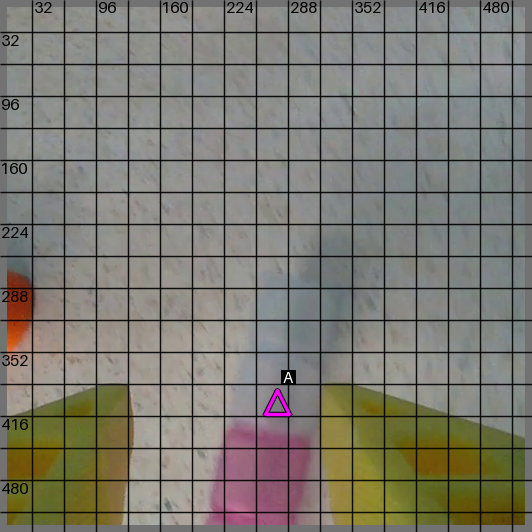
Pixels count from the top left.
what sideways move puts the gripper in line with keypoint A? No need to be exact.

2 cm right

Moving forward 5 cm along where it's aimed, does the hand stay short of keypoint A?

yes

